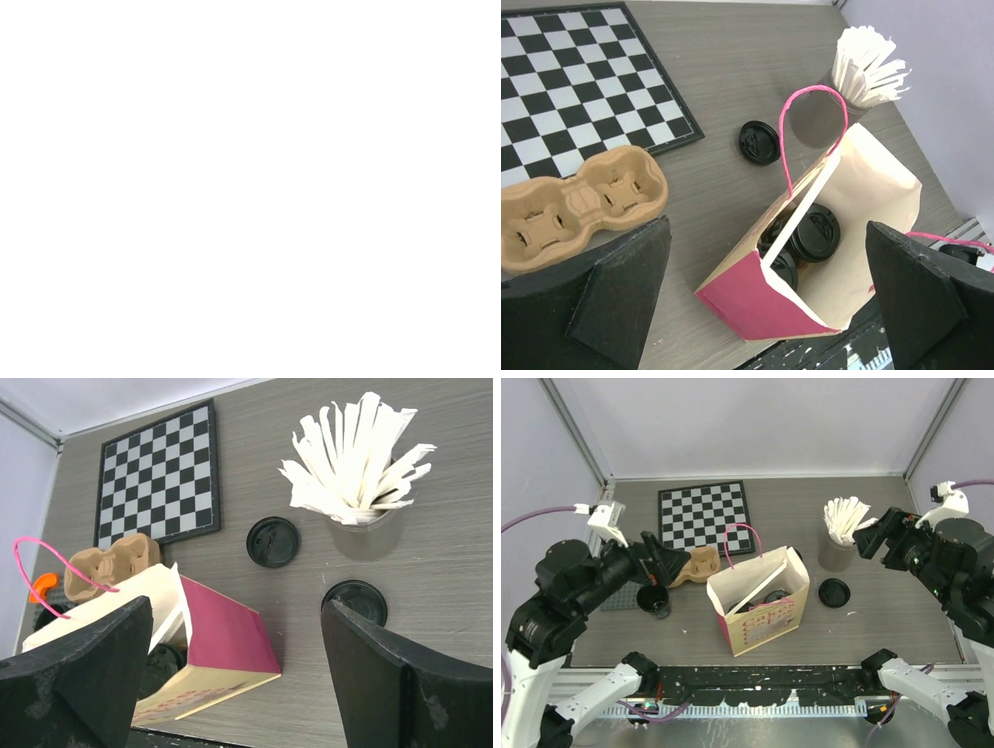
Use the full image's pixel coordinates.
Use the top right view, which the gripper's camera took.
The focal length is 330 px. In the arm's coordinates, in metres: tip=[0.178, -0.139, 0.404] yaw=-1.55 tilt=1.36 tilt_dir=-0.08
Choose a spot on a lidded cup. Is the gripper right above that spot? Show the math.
Lidded cup: at (816, 231)
Where the gripper would land: (658, 313)
Error right in the image ≈ 0.196 m
Error up in the image ≈ 0.113 m
Image right, in the arm's axes = (cos(yaw), sin(yaw)) = (cos(-1.55), sin(-1.55)) = (0.021, -1.000)
Image up, in the arm's axes = (-sin(yaw), cos(yaw)) = (1.000, 0.021)
Move = error right · image right + error up · image up = 0.196 · (0.021, -1.000) + 0.113 · (1.000, 0.021) = (0.117, -0.194) m
New position = tip + move = (0.178, -0.139) + (0.117, -0.194) = (0.295, -0.333) m
Length of the move = √(0.117² + (-0.194)²) = 0.227 m
Lined up (within 0.02 m)? 0.227 ≥ 0.02, so no
